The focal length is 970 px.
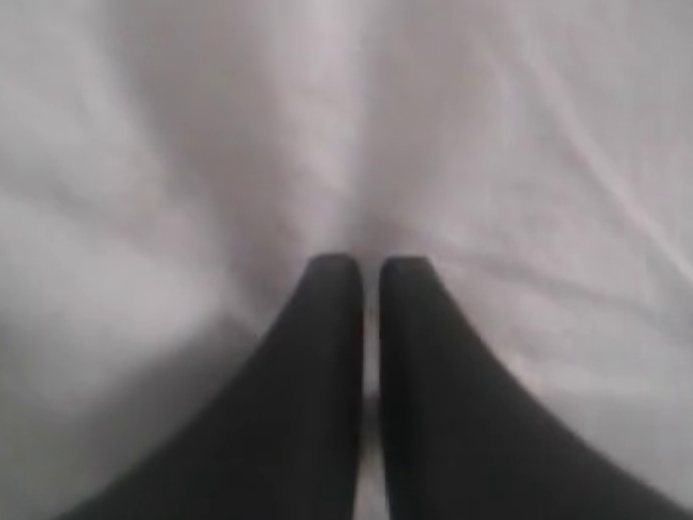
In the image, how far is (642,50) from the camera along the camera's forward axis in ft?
0.458

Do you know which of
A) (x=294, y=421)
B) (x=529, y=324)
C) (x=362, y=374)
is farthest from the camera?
(x=529, y=324)

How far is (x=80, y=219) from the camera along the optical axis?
119 millimetres

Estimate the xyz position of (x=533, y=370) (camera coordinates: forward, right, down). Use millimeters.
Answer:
(145, 27, 16)

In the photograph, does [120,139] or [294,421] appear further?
[120,139]

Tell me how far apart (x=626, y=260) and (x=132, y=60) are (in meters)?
0.078

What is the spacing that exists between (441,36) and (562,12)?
0.063 feet

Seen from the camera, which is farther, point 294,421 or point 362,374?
point 362,374

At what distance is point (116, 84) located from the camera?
116 millimetres

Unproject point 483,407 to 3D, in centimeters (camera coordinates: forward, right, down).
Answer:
(8.7, 1.2, 1.3)

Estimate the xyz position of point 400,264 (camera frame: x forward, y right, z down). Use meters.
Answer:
(0.118, 0.006, 0.001)

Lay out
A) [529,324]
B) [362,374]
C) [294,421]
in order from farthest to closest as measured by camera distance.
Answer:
[529,324] → [362,374] → [294,421]

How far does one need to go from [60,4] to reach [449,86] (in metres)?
0.051

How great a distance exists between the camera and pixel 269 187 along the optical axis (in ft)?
0.411

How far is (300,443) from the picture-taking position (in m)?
0.080

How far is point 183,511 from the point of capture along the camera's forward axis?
0.227 ft

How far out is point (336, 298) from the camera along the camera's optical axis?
11.0 centimetres

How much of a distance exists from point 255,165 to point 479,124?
0.032 meters

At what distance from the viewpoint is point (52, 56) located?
11.2 cm

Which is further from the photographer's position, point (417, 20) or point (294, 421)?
point (417, 20)

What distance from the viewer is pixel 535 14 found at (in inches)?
5.21

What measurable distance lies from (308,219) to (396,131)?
1.6 centimetres

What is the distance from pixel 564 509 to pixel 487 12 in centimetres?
7.8
